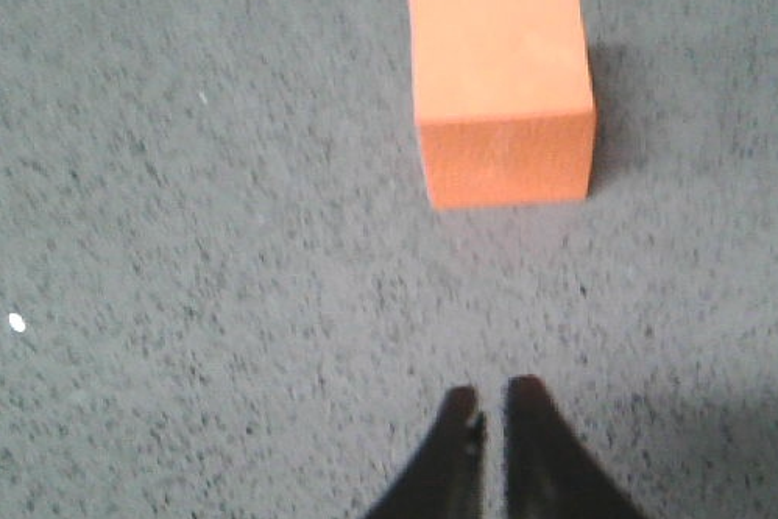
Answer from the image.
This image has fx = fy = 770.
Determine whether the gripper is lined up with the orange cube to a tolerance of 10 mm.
No.

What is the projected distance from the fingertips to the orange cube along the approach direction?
142 mm.

